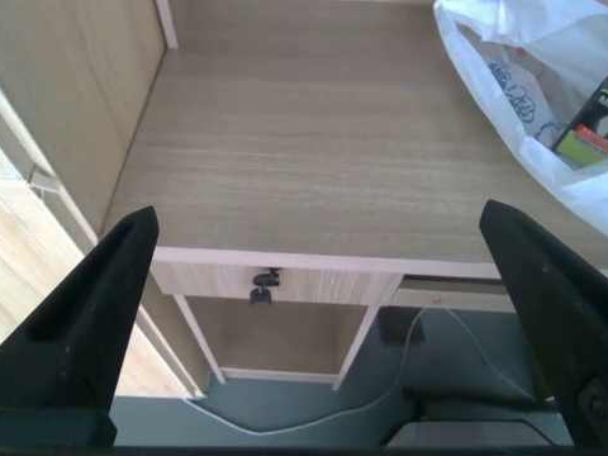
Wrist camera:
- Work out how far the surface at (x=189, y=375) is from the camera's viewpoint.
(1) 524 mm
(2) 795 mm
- 2
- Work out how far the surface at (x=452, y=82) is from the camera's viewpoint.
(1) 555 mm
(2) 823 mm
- 1
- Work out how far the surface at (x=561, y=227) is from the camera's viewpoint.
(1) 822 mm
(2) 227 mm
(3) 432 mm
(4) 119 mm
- 3
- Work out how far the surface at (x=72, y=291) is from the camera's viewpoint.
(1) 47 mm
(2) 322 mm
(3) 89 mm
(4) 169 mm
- 3
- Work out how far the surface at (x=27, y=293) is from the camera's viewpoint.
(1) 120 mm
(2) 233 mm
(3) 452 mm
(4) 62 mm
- 3
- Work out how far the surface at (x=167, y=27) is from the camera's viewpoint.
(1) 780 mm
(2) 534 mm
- 2
